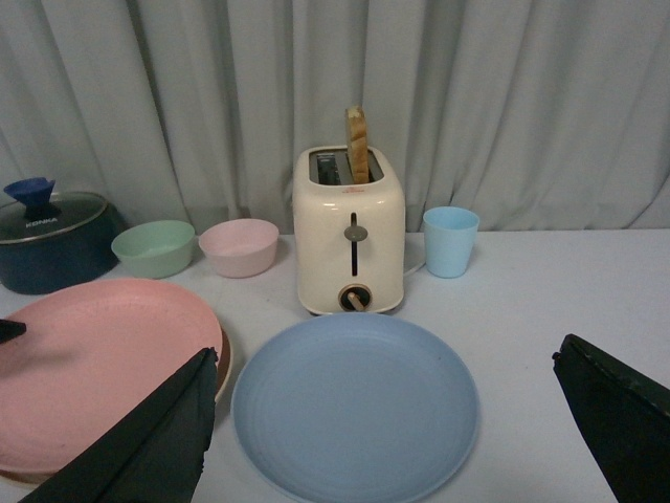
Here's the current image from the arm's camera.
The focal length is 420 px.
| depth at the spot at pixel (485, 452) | 35.8 cm. |
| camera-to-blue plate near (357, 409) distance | 39.3 cm. |
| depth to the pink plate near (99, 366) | 44.6 cm. |
